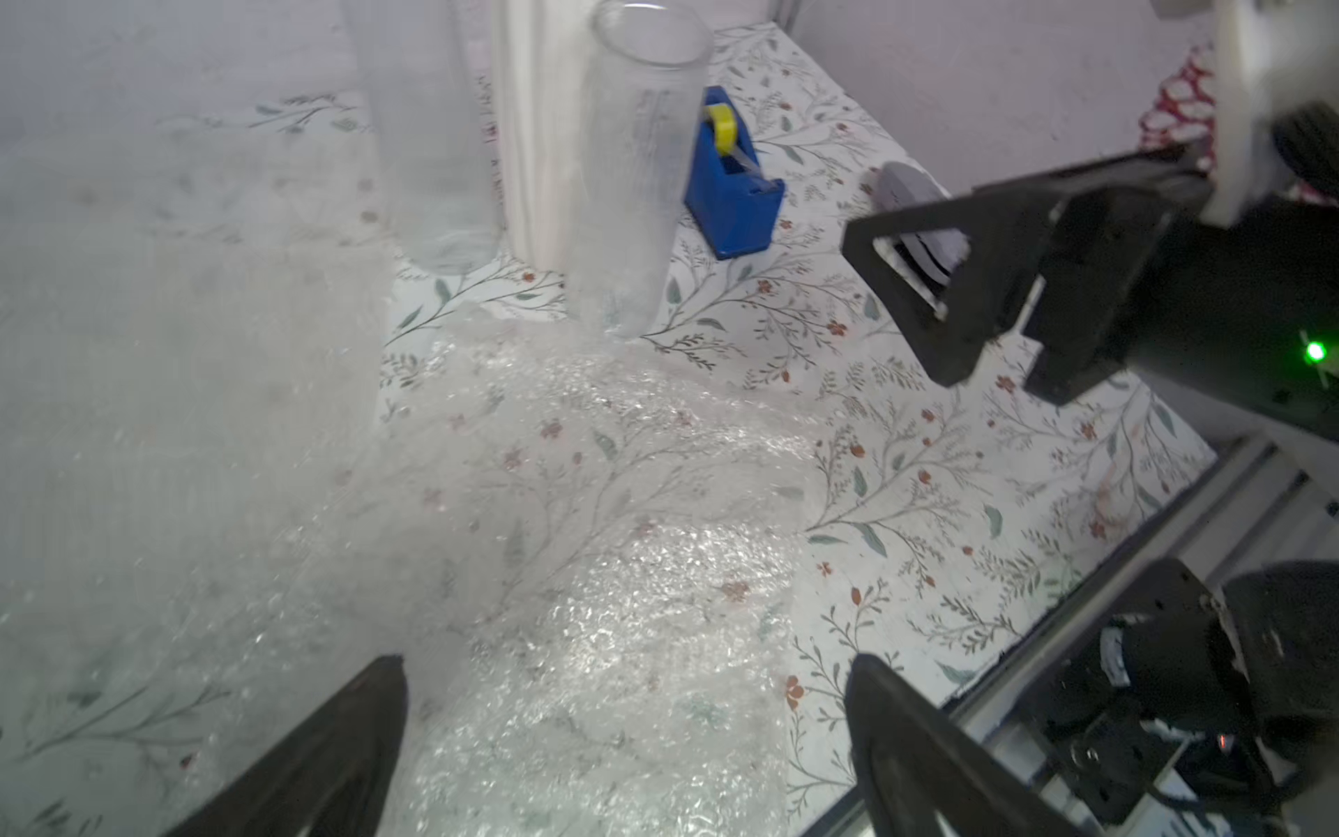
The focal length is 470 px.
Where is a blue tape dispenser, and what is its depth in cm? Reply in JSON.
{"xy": [732, 199], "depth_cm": 40.9}
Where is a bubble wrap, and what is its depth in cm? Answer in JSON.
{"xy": [555, 542], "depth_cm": 31.1}
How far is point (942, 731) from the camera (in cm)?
7.1
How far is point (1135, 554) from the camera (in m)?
0.359
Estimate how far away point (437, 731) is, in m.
0.259
